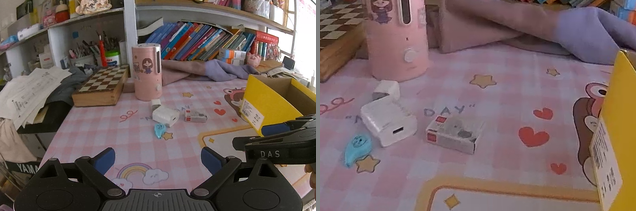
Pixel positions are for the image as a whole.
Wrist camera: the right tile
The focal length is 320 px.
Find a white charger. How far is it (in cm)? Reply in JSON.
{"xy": [388, 122], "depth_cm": 32.4}
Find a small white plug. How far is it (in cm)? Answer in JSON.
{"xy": [386, 90], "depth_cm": 36.8}
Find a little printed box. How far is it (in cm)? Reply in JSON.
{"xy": [454, 133], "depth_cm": 32.5}
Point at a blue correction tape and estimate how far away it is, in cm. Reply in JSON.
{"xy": [358, 150], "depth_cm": 31.9}
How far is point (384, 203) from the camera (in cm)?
28.0
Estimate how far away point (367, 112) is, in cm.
34.0
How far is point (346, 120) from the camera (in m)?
0.370
